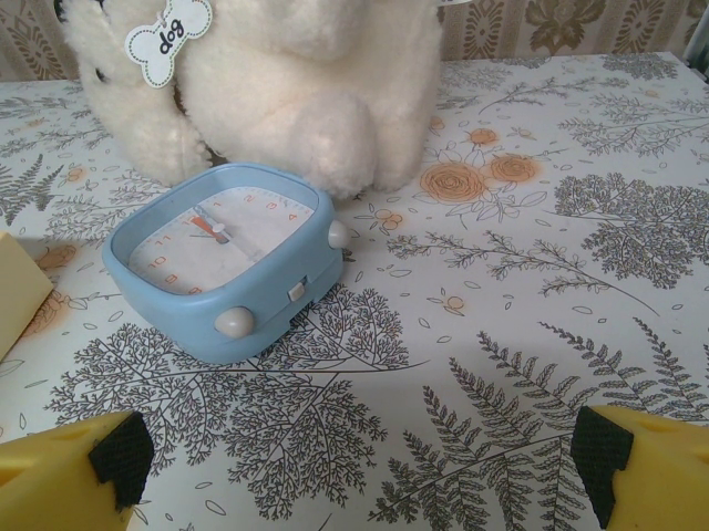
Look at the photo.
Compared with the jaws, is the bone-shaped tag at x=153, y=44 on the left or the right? Left
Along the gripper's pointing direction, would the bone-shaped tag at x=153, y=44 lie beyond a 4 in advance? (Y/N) Y
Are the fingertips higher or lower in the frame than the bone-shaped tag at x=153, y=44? Lower
